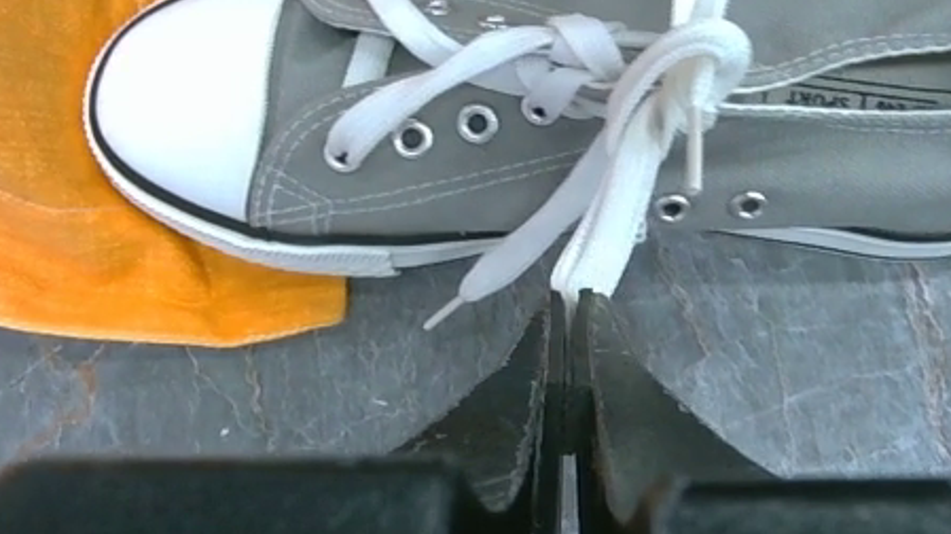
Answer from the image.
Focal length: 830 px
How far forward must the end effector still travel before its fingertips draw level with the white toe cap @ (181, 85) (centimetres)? 7.4 cm from the fingertips.
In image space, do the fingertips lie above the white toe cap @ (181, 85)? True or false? False.
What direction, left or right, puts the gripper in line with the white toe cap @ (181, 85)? Easy: left.
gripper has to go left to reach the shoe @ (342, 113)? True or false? True
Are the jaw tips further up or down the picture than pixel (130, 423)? In the picture, the jaw tips appear further up.
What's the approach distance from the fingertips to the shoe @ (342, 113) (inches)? About 2.4 in along the axis.
